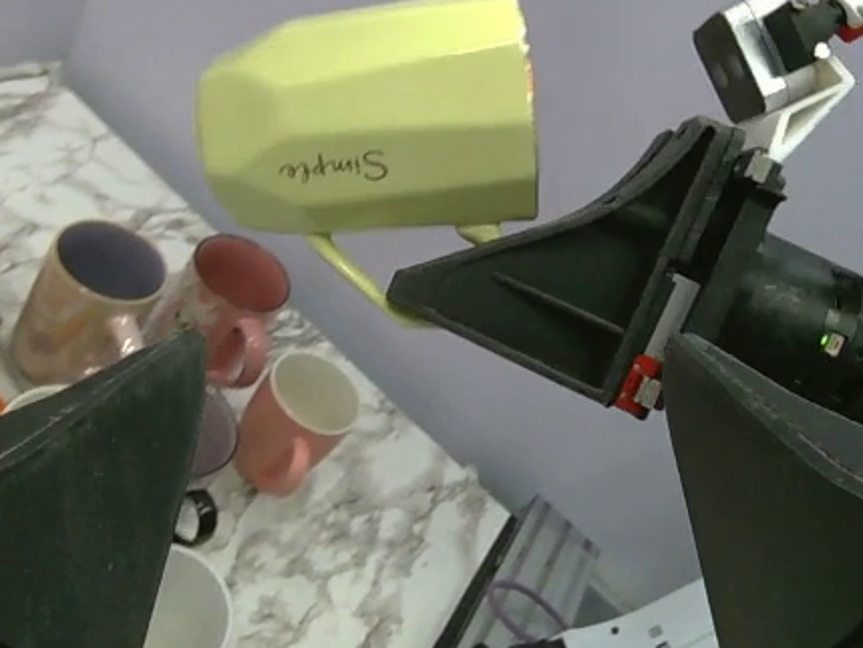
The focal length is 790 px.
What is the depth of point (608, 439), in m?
0.807
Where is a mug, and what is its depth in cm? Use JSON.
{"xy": [371, 111], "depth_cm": 24.8}
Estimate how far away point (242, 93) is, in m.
0.253
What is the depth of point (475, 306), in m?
0.267
